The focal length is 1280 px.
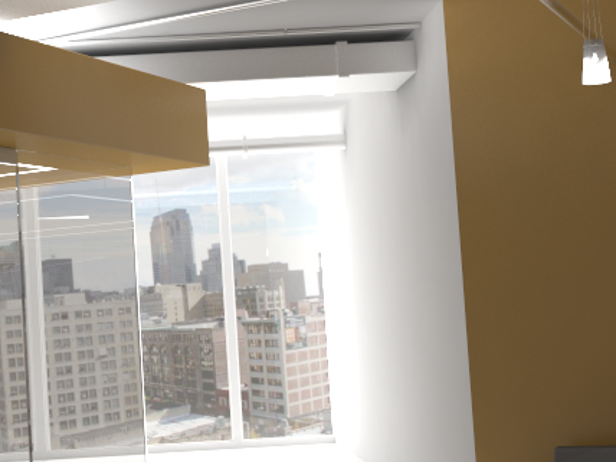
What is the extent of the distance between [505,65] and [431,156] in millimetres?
1293

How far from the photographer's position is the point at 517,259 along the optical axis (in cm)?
1074

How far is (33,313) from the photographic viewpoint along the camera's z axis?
9.66m

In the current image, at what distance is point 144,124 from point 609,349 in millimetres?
4136

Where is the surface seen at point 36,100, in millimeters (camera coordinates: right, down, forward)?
(-1955, -948, 9071)

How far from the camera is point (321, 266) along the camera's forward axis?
62.1 feet

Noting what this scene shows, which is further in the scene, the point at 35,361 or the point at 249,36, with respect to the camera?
the point at 249,36

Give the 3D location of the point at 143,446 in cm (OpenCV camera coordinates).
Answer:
(-143, 188, 1102)

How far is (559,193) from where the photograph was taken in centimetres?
1064

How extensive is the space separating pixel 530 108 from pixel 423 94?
1.44 meters

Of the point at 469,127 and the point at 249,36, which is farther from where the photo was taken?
the point at 249,36

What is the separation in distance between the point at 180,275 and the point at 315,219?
2.16 metres

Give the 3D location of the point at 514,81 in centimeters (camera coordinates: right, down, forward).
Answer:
(168, -123, 1080)

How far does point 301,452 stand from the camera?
17614 mm

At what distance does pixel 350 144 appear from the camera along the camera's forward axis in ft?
52.7

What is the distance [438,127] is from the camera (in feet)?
37.6

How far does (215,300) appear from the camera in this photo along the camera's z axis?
18689mm

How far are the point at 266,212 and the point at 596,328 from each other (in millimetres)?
8944

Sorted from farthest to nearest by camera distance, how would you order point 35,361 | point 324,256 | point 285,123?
point 324,256 → point 285,123 → point 35,361

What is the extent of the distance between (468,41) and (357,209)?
5066 millimetres

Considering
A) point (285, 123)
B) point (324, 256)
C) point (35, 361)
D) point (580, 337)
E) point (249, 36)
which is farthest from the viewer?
point (324, 256)

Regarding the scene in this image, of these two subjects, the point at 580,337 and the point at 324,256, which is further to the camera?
the point at 324,256

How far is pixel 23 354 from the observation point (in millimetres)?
9512
